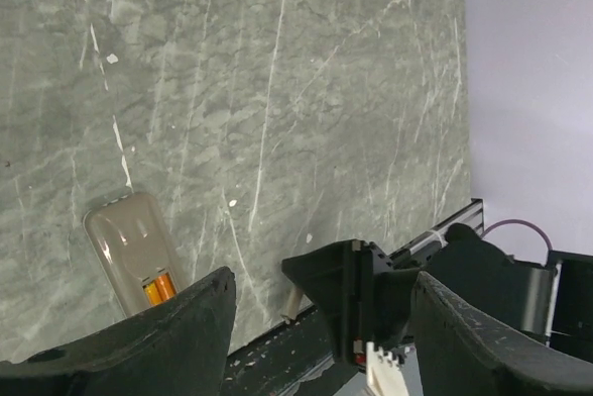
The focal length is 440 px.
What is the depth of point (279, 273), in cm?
43.7
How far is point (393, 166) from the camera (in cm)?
58.0
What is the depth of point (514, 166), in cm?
76.0
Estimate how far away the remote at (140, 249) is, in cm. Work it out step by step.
Actual size ~ 4.7 cm
Opposite edges: (103, 265), (170, 237)
Size in pixels = sqrt((170 - 103)**2 + (265 - 237)**2) = 73 px
Distance from the camera = focal length * actual size / size in pixels = 440 * 4.7 / 73 = 28.3 cm
